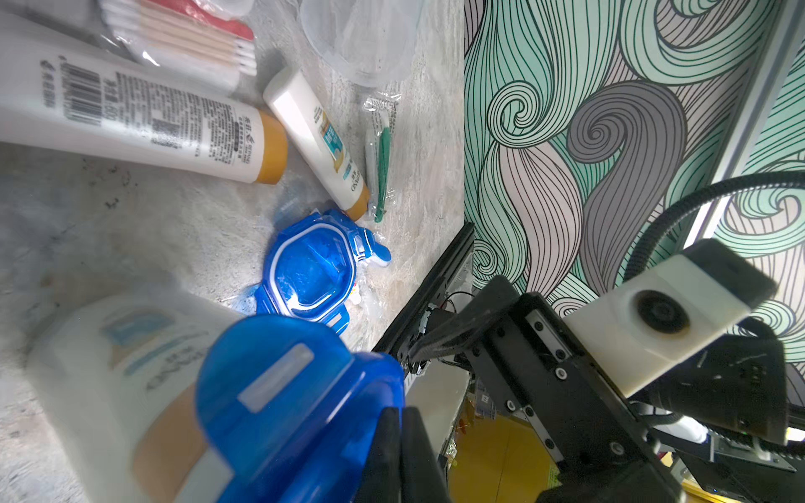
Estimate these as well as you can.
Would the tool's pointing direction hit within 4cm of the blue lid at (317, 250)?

no

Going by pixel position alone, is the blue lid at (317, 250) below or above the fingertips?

above

